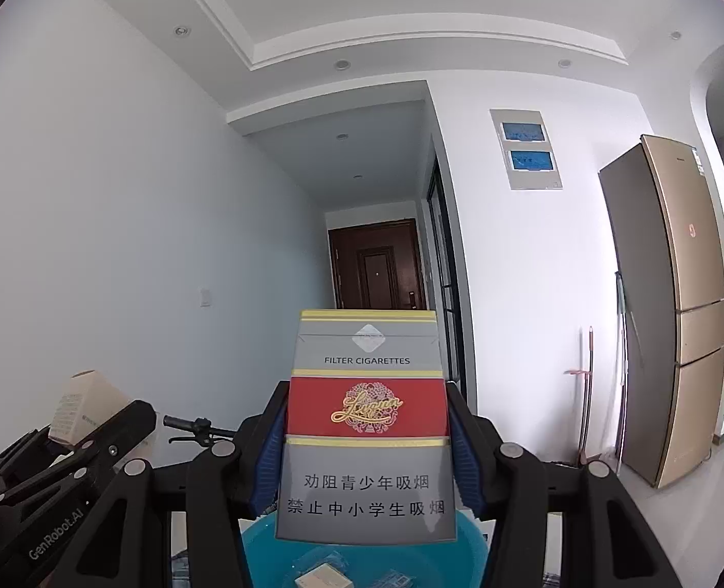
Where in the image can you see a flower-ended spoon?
I can't answer that: there isn't a flower-ended spoon in the photo.
Point to a cigarette pack.
<368, 426>
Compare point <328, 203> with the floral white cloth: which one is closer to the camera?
I don't see a floral white cloth.
